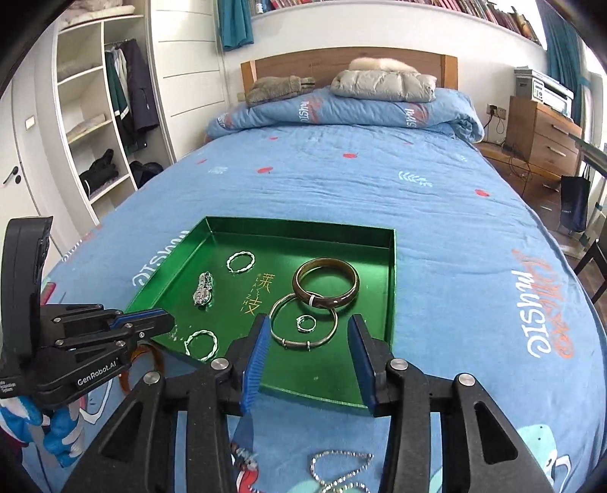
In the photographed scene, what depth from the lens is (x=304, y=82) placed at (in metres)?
1.046

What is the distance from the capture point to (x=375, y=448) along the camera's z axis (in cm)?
13.6

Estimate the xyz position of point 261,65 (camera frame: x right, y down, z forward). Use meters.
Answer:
(-0.360, -1.457, 1.291)

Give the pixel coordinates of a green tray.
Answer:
(390, 273)

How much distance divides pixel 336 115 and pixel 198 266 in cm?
105.2

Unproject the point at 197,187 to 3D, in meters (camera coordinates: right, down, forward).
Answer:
(-0.308, -0.195, 0.570)

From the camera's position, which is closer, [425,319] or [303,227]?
[425,319]

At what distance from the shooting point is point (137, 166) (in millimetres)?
1145

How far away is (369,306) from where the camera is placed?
0.244 m

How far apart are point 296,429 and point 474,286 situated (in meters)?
0.260

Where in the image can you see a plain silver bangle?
[295, 344]

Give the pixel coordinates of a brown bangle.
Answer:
(325,285)

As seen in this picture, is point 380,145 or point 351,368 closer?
point 351,368

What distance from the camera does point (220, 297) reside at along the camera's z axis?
0.888ft

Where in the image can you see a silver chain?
[337,474]

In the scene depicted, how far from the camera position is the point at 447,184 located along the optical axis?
476 mm

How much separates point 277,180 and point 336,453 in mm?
529

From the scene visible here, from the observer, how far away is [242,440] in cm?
14.9

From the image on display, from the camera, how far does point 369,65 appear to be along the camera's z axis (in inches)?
36.04

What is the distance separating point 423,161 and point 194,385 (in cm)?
74.3

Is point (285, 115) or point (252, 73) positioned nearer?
point (285, 115)
